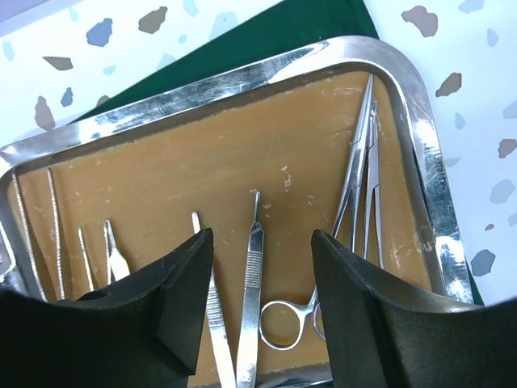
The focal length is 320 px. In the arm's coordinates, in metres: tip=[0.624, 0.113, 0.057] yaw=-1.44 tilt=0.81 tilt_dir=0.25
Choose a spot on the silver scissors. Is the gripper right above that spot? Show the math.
Silver scissors: at (350, 194)
Where the gripper would land: (268, 227)
Offset right in the picture ≈ 0.045 m
Offset up in the picture ≈ 0.018 m
Picture right, in the arm's axes = (cos(yaw), sin(yaw)) = (cos(-1.44), sin(-1.44)) = (0.130, -0.991)
Picture up, in the arm's axes = (-sin(yaw), cos(yaw)) = (0.991, 0.130)
Move = offset right * picture right + offset up * picture up = 0.045 * (0.130, -0.991) + 0.018 * (0.991, 0.130) = (0.024, -0.042) m
Goal = tip + move = (0.624, 0.113) + (0.024, -0.042) = (0.648, 0.071) m
Length of the move = sqrt(0.024^2 + (-0.042)^2) = 0.048 m
Lined up (within 0.02 m)? 0.048 >= 0.02, so no
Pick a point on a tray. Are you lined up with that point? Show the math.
Tray: at (300, 90)
Where the gripper would land: (268, 227)
Offset right in the picture ≈ 0.018 m
Offset up in the picture ≈ 0.072 m
Picture right, in the arm's axes = (cos(yaw), sin(yaw)) = (cos(-1.44), sin(-1.44)) = (0.130, -0.991)
Picture up, in the arm's axes = (-sin(yaw), cos(yaw)) = (0.991, 0.130)
Move = offset right * picture right + offset up * picture up = 0.018 * (0.130, -0.991) + 0.072 * (0.991, 0.130) = (0.074, -0.008) m
Goal = tip + move = (0.624, 0.113) + (0.074, -0.008) = (0.698, 0.105) m
Length of the move = sqrt(0.074^2 + (-0.008)^2) = 0.074 m
Lined up (within 0.02 m)? 0.074 >= 0.02, so no
